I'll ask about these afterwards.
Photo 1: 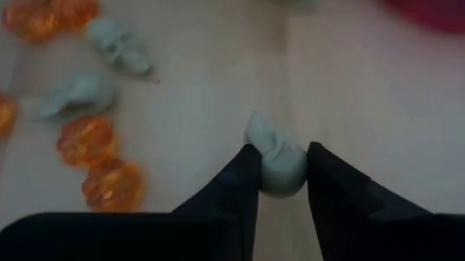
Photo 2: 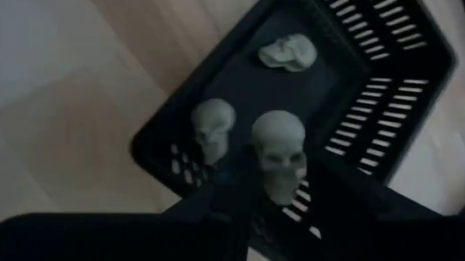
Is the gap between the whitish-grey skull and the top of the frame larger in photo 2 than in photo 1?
yes
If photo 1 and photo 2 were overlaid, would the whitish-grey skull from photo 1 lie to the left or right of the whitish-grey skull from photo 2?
left
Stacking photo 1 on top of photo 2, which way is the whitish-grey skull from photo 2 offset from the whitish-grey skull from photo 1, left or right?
right
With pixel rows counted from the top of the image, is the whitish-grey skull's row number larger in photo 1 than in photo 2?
no
